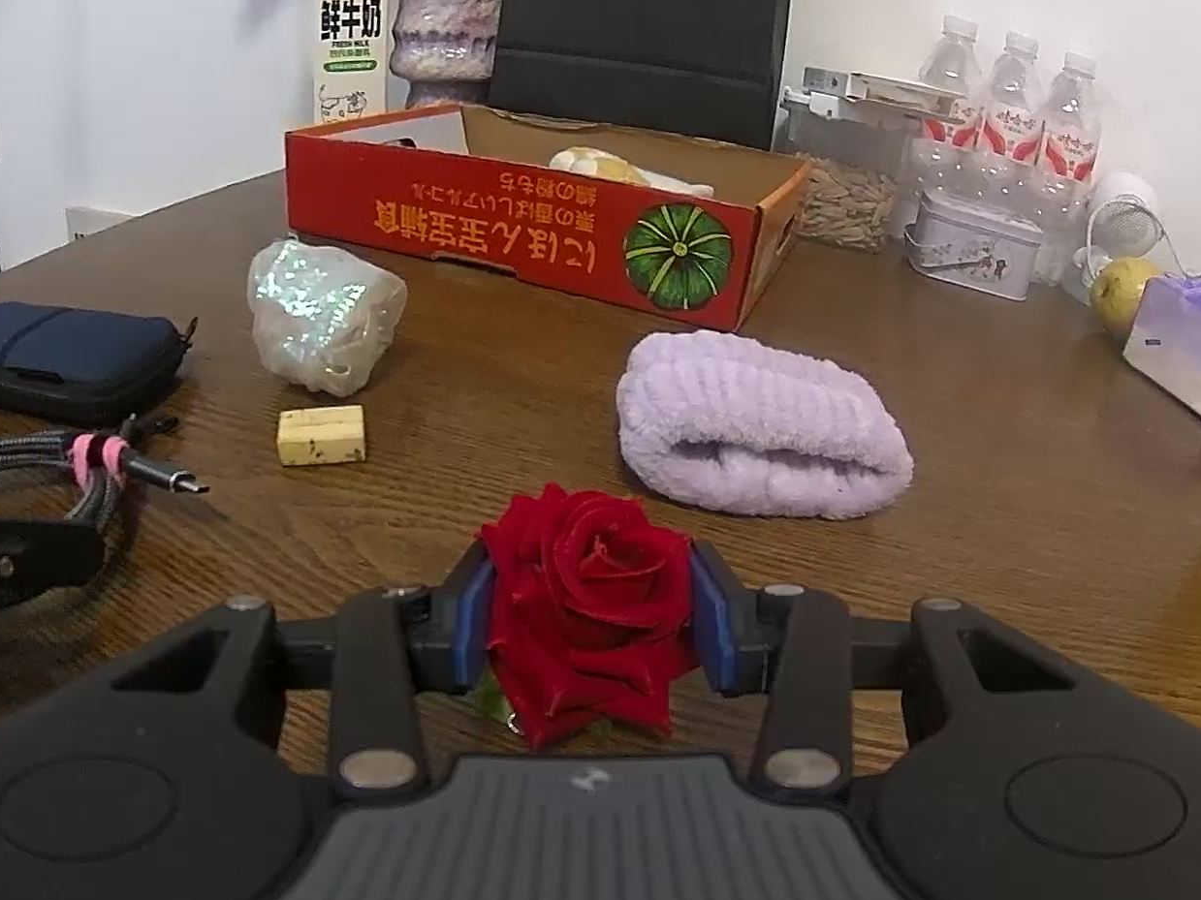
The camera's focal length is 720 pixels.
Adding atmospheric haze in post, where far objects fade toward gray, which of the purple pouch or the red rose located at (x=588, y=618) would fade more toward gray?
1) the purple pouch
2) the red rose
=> 1)
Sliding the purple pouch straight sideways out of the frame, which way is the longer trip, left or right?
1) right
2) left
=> 2)
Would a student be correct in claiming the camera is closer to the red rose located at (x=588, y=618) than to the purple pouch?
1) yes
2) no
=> 1)
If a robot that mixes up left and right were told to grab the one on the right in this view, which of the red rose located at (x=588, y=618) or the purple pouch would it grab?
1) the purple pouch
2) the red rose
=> 2)
